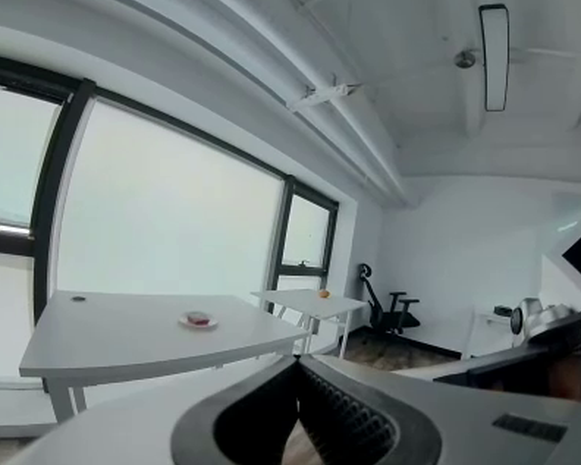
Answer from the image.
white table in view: yes
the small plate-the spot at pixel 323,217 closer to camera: the small plate
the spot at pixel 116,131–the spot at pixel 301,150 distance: 122.6 cm
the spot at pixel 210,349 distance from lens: 53.5 cm
